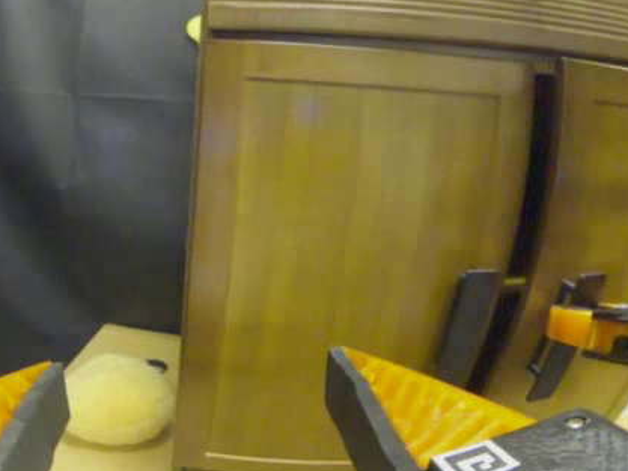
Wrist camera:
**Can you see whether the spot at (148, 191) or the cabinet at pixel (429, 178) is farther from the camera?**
The spot at (148, 191), it's more distant.

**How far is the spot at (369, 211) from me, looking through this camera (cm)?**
Close to 41.6cm.

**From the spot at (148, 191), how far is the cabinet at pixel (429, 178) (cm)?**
About 67.1cm apart.

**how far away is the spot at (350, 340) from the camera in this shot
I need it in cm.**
46.0cm, roughly.

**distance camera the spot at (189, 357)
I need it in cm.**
The camera is 45.6cm from the spot at (189, 357).

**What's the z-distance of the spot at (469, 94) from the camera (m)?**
Roughly 0.389m.

